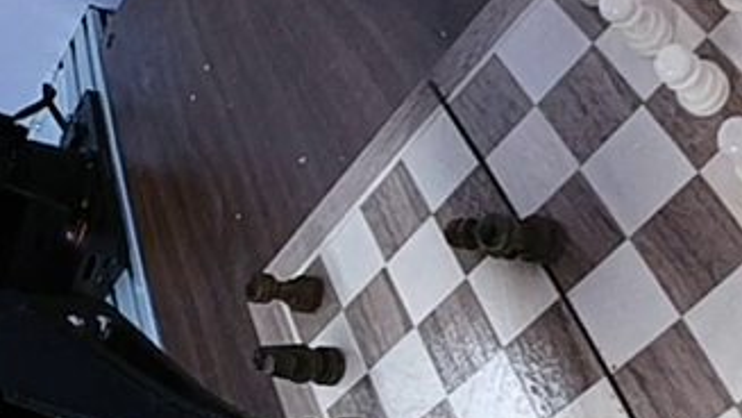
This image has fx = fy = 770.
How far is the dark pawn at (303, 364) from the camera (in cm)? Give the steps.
True size: about 3.9 cm
Edges: (252, 360), (345, 368)
Apparent size = sqrt((345 - 252)^2 + (368 - 360)^2) = 93 px
Depth = focal length * true size / apparent size = 770 * 3.9 / 93 = 32.3 cm
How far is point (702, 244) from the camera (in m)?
0.203
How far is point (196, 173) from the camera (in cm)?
49.0
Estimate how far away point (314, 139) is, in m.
0.397
